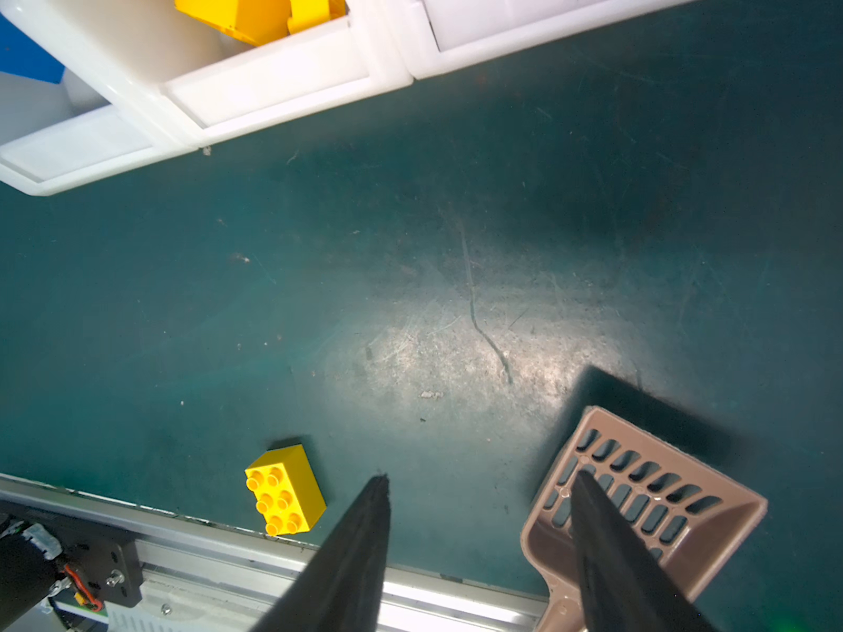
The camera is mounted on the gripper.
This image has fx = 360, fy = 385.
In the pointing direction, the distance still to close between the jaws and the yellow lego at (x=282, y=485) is 92mm.
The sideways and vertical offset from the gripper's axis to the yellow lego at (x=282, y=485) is 120mm left and 117mm down.
